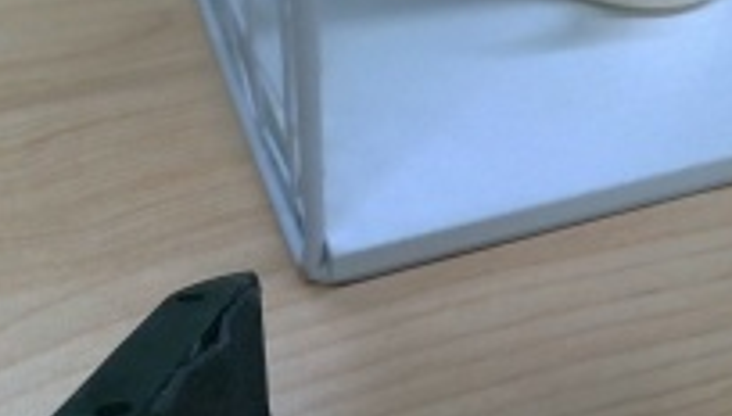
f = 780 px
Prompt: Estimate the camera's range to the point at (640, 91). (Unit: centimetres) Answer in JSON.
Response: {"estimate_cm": 21.4}

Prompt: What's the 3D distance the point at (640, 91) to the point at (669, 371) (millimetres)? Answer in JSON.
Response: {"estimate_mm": 81}

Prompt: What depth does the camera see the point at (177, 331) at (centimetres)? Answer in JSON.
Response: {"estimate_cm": 8.5}

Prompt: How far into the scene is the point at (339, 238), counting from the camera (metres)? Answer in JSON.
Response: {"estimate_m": 0.176}

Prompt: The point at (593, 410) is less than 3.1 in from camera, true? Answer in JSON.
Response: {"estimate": false}

